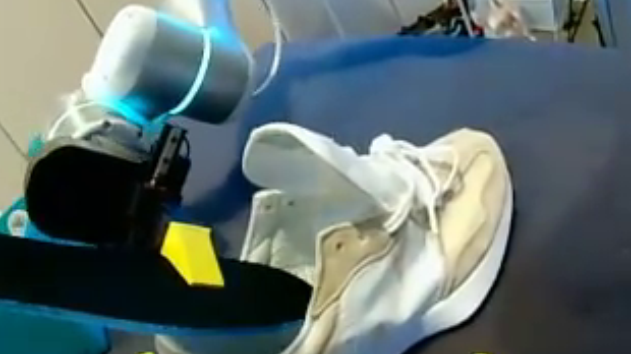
Question: Which way along the image's horizontal axis does the white tongue need to go to meet the shoe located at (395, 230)? Reply with left or right.
Answer: right

Question: Down or up: in the picture, where is the shoe compared with the white tongue?
Answer: down

